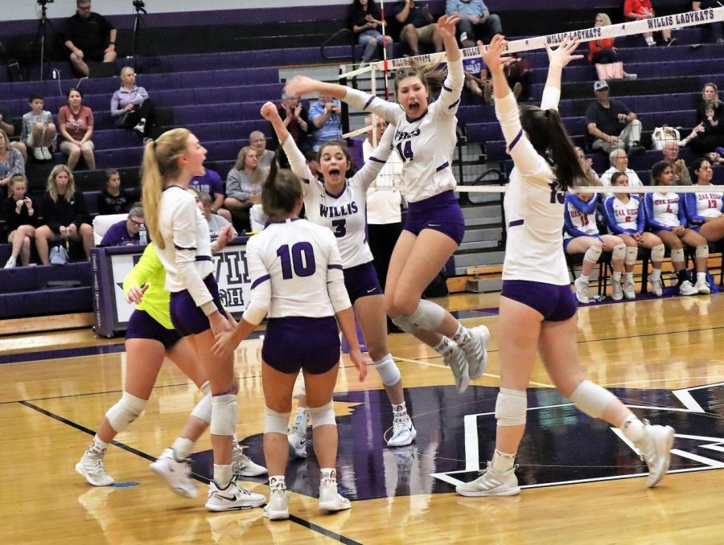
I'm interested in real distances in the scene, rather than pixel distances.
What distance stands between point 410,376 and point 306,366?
3432mm

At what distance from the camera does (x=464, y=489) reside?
4.60m

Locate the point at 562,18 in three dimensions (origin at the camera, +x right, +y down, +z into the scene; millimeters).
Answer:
(3518, -4449, 18344)

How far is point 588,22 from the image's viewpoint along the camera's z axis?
18.2 meters

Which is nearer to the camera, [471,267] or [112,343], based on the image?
[112,343]

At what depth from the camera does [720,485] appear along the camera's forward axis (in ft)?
14.7

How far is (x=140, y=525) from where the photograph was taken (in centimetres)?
448

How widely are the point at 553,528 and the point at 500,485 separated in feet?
1.72

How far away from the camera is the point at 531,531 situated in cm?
402

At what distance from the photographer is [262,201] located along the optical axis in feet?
14.8

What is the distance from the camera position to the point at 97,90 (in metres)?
15.1

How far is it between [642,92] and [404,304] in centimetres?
1134

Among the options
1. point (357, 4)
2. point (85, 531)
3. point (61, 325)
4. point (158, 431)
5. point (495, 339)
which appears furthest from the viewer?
point (357, 4)

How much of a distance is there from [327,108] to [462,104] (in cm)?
259

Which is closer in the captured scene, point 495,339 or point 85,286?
point 495,339

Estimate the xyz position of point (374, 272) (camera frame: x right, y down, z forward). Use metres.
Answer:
(0.07, 0.00, 5.75)

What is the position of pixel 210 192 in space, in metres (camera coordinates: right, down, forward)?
(-1.85, -0.98, 12.76)

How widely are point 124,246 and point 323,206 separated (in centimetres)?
626

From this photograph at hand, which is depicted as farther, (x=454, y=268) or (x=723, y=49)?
(x=723, y=49)

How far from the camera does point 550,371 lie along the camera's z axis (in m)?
4.66

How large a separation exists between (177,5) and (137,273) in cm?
1279

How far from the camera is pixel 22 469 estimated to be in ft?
18.4

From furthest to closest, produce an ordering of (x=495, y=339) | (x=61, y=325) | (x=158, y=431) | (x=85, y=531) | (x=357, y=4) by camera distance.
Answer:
1. (x=357, y=4)
2. (x=61, y=325)
3. (x=495, y=339)
4. (x=158, y=431)
5. (x=85, y=531)
